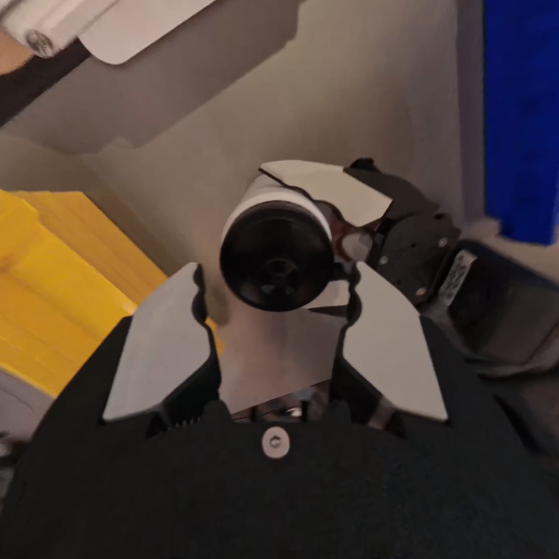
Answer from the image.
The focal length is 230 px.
Q: From where the camera sits, does point (445, 190) lie nearer than point (271, 222)? Answer yes or no.
A: no
Q: From where the camera sits, does point (294, 177) lie nearer than point (23, 492)? Answer yes or no.
A: no
Q: From where the camera sits, does point (365, 286) lie nearer than point (306, 144)? Answer yes or no.
A: yes
